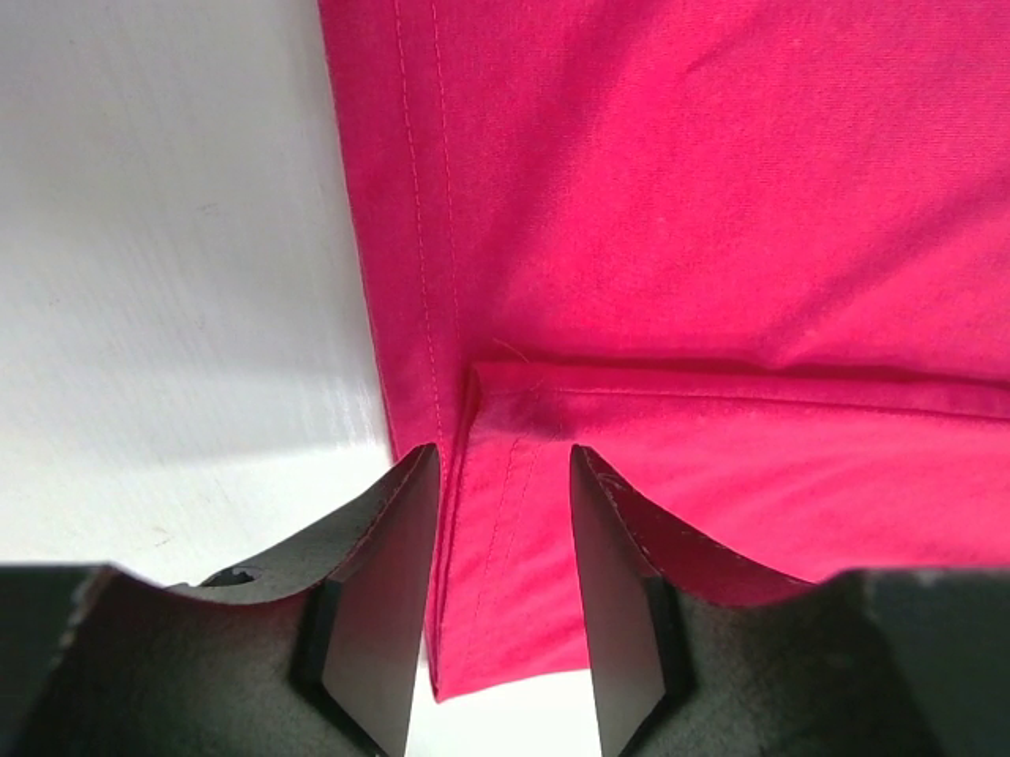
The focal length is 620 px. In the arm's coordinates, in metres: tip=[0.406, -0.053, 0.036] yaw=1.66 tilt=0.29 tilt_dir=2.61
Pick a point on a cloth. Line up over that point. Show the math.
Cloth: pixel (692, 240)
Going straight down, the gripper lands at: (492, 421)
Gap right in the picture ≈ 0.048 m
Gap up in the picture ≈ 0.045 m
Picture right, in the arm's axes = (cos(yaw), sin(yaw)) = (cos(1.66), sin(1.66)) = (-0.089, 0.996)
Picture up, in the arm's axes = (-sin(yaw), cos(yaw)) = (-0.996, -0.089)
Move = gap right · picture right + gap up · picture up = 0.048 · (-0.089, 0.996) + 0.045 · (-0.996, -0.089) = (-0.049, 0.044) m
Goal = tip + move = (0.406, -0.053) + (-0.049, 0.044) = (0.357, -0.009) m
Length of the move = √((-0.049)² + 0.044²) = 0.066 m
Lined up before moving (within 0.02 m)? 0.066 ≥ 0.02, so no
